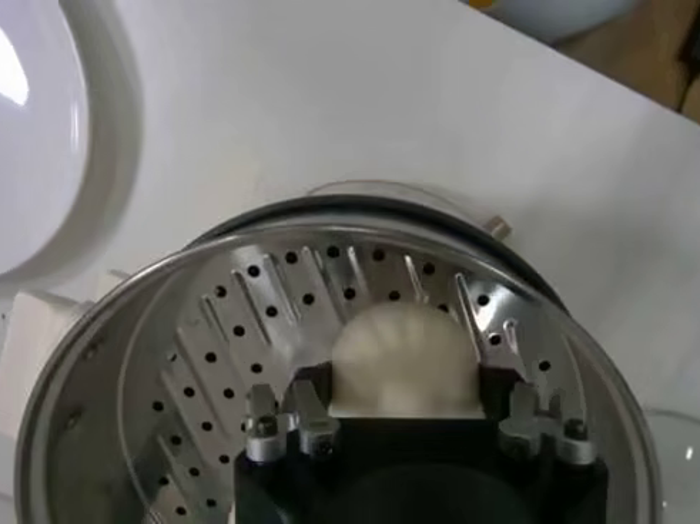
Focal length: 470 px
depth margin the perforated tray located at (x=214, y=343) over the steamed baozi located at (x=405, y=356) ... 0.049 m
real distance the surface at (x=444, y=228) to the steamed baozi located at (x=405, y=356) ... 0.071 m
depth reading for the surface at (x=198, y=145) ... 0.393 m
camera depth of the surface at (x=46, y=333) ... 0.232 m
